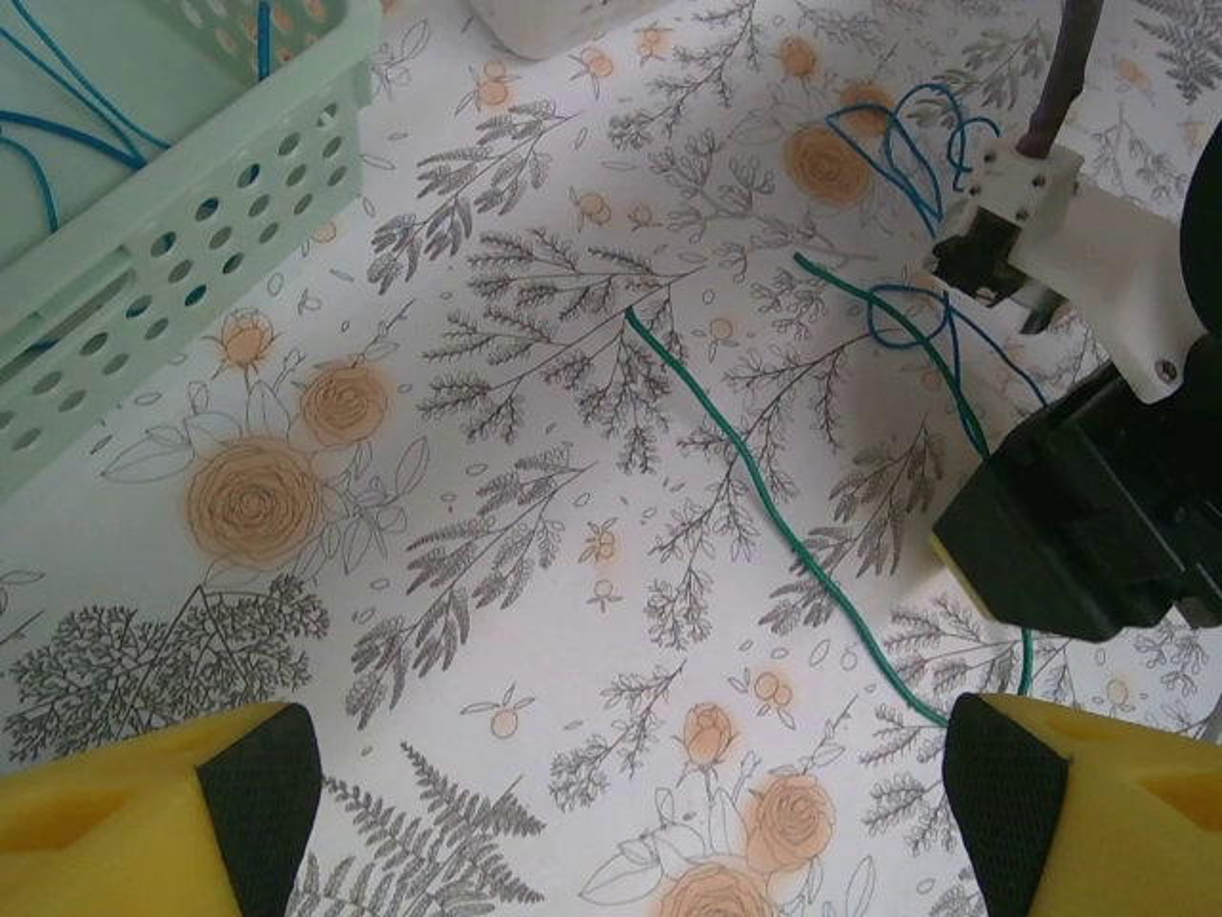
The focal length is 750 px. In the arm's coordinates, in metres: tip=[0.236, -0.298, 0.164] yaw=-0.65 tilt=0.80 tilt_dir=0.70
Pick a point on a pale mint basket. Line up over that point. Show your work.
Pale mint basket: at (159, 247)
Going straight down, the gripper lands at: (525, 719)
Offset right in the image ≈ -0.105 m
Offset up in the image ≈ 0.118 m
Image right, in the arm's axes = (cos(yaw), sin(yaw)) = (cos(-0.65), sin(-0.65)) = (0.796, -0.605)
Image up, in the arm's axes = (-sin(yaw), cos(yaw)) = (0.605, 0.796)
Move = offset right · image right + offset up · image up = -0.105 · (0.796, -0.605) + 0.118 · (0.605, 0.796) = (-0.012, 0.157) m
Goal = tip + move = (0.236, -0.298) + (-0.012, 0.157) = (0.224, -0.141) m
Length of the move = √((-0.012)² + 0.157²) = 0.157 m
Lined up before moving (within 0.02 m)? 0.157 ≥ 0.02, so no
